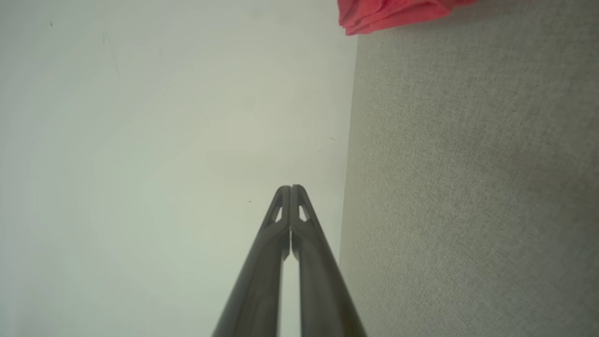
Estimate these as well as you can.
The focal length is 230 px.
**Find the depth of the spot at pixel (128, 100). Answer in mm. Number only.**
370

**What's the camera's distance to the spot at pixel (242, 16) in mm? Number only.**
360

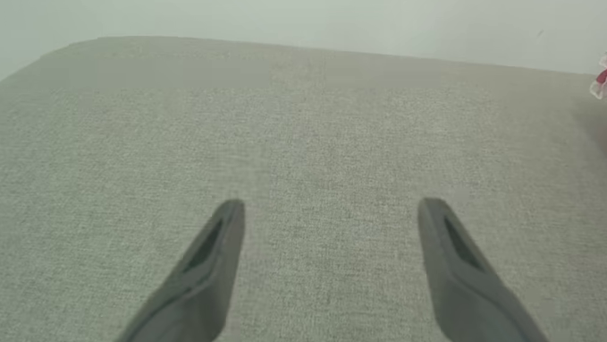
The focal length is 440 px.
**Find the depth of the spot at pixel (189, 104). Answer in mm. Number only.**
343

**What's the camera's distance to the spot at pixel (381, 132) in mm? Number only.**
310

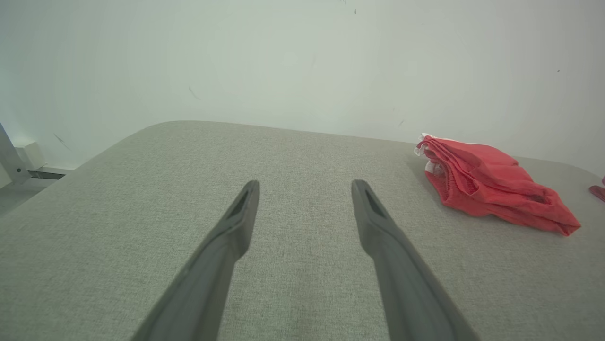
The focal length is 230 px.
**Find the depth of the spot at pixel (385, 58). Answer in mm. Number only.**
567

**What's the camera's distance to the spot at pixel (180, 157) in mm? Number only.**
340

